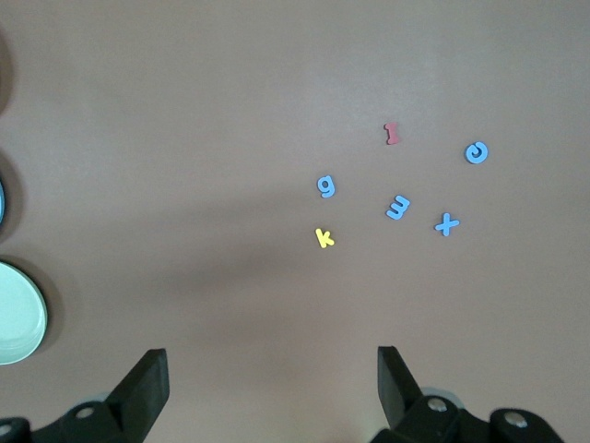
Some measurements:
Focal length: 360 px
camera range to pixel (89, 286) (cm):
62
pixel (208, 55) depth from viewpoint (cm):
54
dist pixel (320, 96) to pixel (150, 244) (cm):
37
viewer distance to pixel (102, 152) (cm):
57
